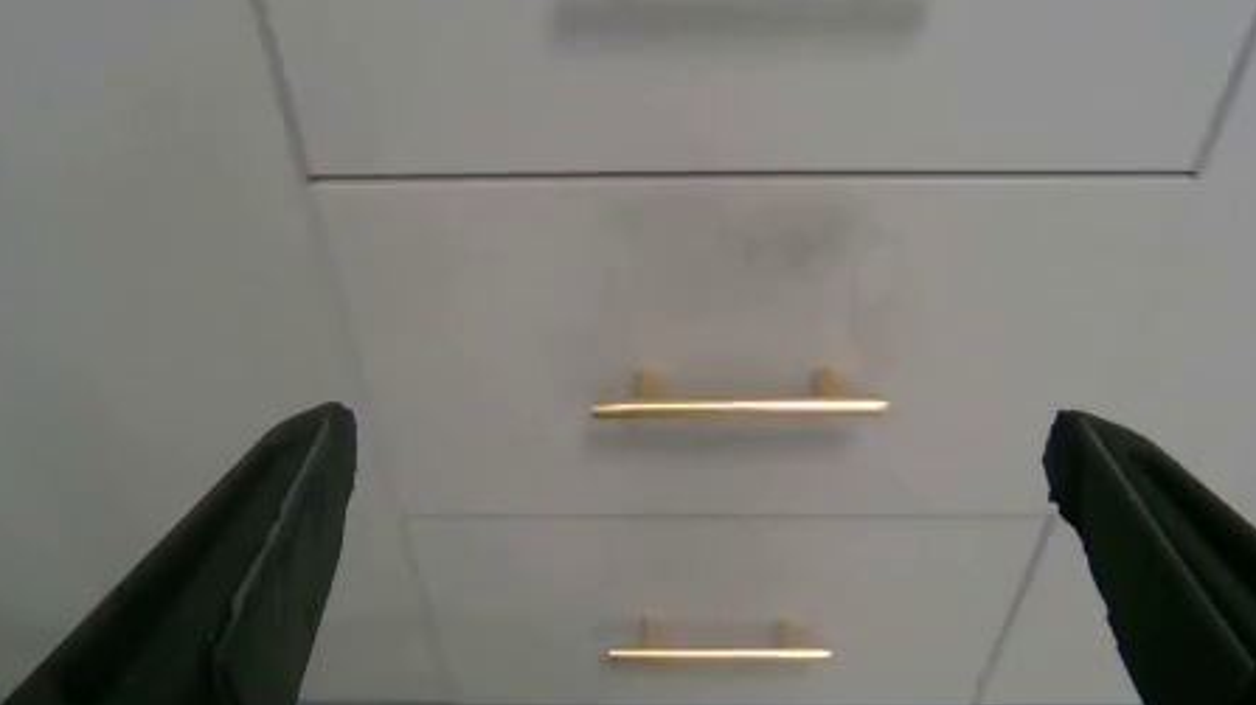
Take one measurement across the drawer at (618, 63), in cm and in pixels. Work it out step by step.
Physical size ≈ 38.2 cm
Endpoints: (285, 63), (1232, 63)
Apparent size = 1232 - 285 = 947 px
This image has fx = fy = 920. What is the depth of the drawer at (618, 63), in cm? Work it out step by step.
Distance = focal length · physical size / apparent size = 920 · 38.2 / 947 = 37.1 cm
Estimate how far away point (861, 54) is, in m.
0.37
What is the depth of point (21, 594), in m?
0.65
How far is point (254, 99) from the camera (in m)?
0.38
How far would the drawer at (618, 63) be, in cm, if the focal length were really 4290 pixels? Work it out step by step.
Distance = focal length · physical size / apparent size = 4290 · 38.2 / 947 = 173.0 cm
